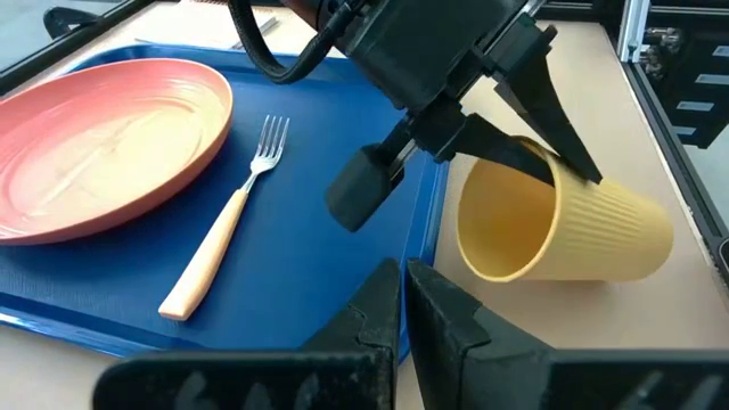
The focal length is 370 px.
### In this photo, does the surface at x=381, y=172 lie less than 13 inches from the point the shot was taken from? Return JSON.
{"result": true}

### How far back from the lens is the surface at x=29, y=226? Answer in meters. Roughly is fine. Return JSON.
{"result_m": 0.29}

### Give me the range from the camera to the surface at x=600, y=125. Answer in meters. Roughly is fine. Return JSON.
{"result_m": 0.37}

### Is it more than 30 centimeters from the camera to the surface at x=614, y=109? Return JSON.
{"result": true}

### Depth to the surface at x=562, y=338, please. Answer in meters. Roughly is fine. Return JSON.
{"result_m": 0.23}

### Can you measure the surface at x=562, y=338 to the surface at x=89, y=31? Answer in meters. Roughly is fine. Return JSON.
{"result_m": 0.74}

